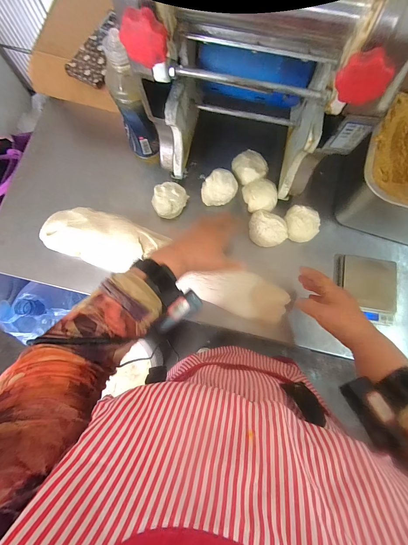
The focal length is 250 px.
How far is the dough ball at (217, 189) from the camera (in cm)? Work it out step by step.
Opposite edges: (219, 168), (219, 206)
Actual span ≈ 7.8 cm
Span in the image = 206 - 168 = 38 px
Distance from the camera = focal length × actual span / span in the image = 250 × 7.8 / 38 = 51.3 cm
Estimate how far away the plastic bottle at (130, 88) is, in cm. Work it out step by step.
Opposite edges: (104, 38), (151, 160)
Actual span ≈ 23.2 cm
Span in the image = √((151 - 104)² + (160 - 38)²) = 131 px
Distance from the camera = focal length × actual span / span in the image = 250 × 23.2 / 131 = 44.3 cm
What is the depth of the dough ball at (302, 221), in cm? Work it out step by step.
Opposite edges: (301, 205), (301, 243)
Actual span ≈ 7.7 cm
Span in the image = 243 - 205 = 38 px
Distance from the camera = focal length × actual span / span in the image = 250 × 7.7 / 38 = 50.7 cm
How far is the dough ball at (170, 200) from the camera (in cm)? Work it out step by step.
Opposite edges: (151, 199), (188, 199)
Actual span ≈ 7.6 cm
Span in the image = 188 - 151 = 37 px
Distance from the camera = focal length × actual span / span in the image = 250 × 7.6 / 37 = 51.4 cm
